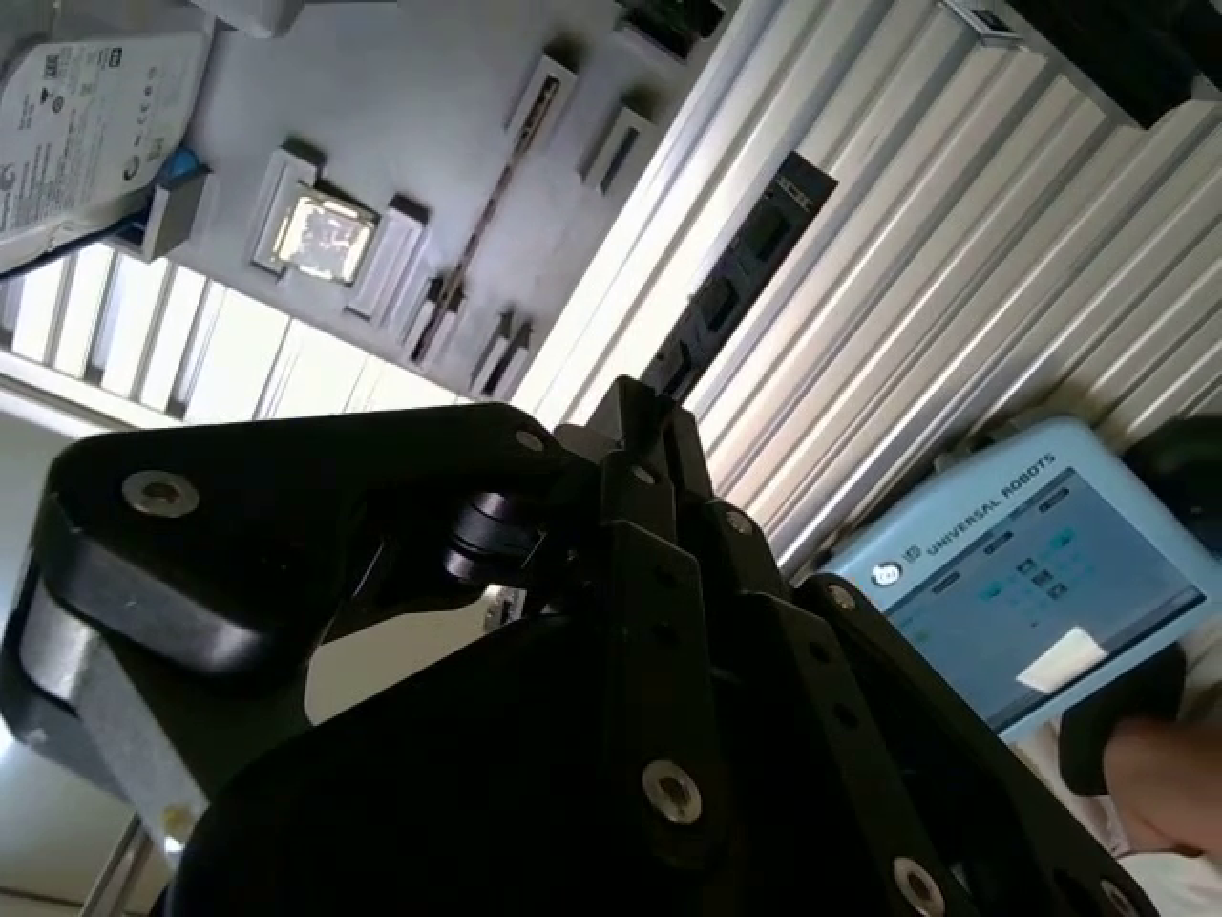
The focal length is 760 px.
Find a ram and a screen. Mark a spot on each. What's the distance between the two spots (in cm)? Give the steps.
Ram: pixel (747, 249), depth ≈ 14.3 cm
Screen: pixel (1011, 575), depth ≈ 43.2 cm
Offset across the image ≈ 23.2 cm
Depth offset = 43.2 − 14.3 = 28.9 cm
Straight-line distance = √(offset across the image² + depth offset²) = √(23.2² + 28.9²) = 37.1 cm
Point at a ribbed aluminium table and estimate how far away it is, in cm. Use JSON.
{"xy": [919, 287], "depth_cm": 36.6}
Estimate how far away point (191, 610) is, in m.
0.07
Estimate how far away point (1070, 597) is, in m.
0.44
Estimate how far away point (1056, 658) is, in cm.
47.2
